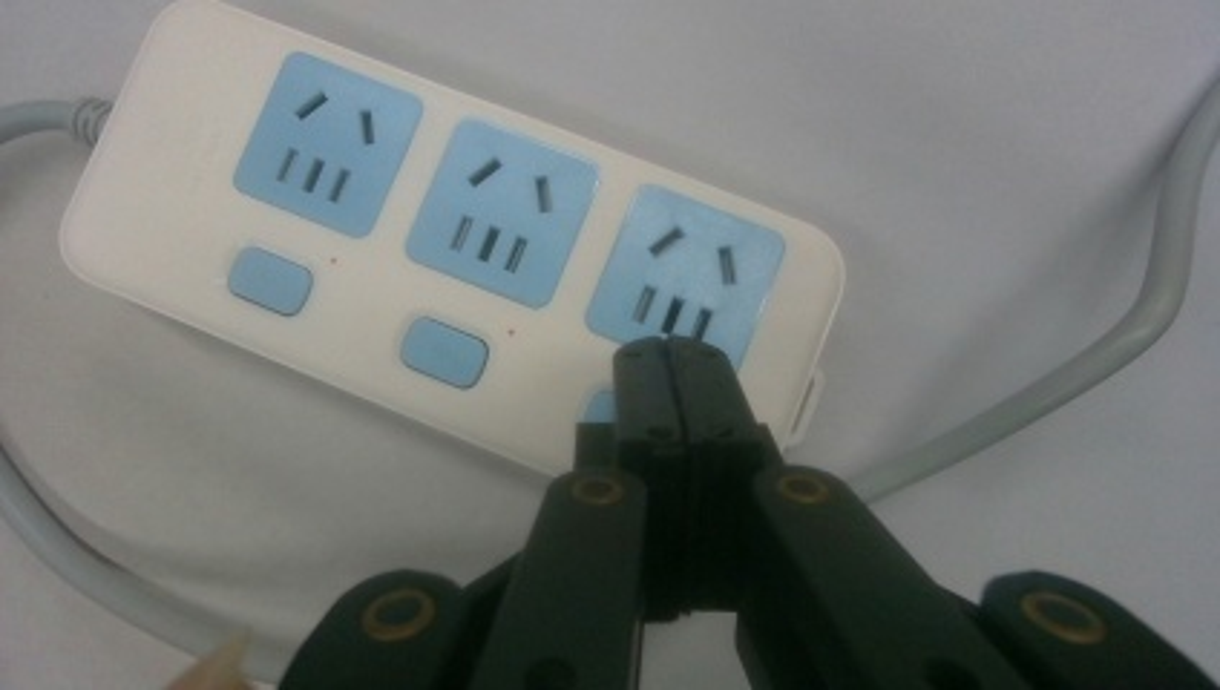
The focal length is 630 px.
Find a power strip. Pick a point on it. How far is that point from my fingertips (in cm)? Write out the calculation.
Where the fingertips would meet: pixel (658, 381), depth ~ 11.2 cm
Power strip: pixel (378, 228), depth ~ 13.3 cm
Forward = object depth - fingertip depth = 13.3 - 11.2 = 2.1 cm
Right of the fingertips ~ -5.8 cm
Down from the fingertips ~ -3.1 cm
Distance = sqrt(forward**2 + right**2 + down**2) = sqrt(2.1**2 + (-5.8)**2 + (-3.1)**2) = 6.9 cm
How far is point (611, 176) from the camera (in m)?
0.133
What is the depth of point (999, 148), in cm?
16.1
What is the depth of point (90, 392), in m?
0.163
